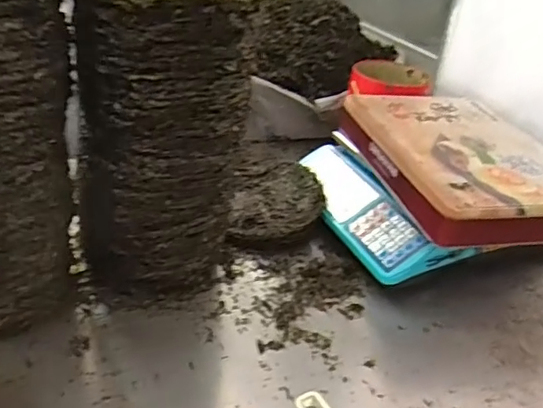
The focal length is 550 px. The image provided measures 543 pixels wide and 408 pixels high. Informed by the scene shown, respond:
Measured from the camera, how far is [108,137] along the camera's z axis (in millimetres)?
620

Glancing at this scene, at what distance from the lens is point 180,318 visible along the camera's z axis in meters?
0.690

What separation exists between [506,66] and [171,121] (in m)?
0.902

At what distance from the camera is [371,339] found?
2.339 feet

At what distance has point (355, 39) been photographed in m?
1.295

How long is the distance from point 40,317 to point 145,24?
36.7cm

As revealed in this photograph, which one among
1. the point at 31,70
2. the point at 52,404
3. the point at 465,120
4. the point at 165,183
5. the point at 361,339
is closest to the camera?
the point at 31,70

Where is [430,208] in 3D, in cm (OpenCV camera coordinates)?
(21.0, 0.6, 71.7)

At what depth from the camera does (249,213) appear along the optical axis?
885 mm

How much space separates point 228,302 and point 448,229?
304mm

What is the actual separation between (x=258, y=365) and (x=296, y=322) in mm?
95

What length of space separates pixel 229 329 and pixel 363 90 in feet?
2.171

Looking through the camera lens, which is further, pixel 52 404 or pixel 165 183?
pixel 165 183

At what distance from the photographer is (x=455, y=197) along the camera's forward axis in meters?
0.696

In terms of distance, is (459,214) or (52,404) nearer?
(52,404)

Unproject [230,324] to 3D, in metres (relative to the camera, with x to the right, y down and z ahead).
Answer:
(-0.052, 0.153, 0.696)

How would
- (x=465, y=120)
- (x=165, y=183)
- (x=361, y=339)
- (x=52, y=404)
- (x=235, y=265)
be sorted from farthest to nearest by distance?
(x=465, y=120) → (x=235, y=265) → (x=361, y=339) → (x=165, y=183) → (x=52, y=404)

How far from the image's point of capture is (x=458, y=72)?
4.334 feet

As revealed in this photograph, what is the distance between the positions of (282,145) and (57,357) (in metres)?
0.746

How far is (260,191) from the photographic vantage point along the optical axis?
36.79 inches

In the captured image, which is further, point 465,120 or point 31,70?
point 465,120

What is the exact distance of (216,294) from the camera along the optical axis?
747mm

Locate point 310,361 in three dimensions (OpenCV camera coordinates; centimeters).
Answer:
(4.7, 19.0, 65.6)
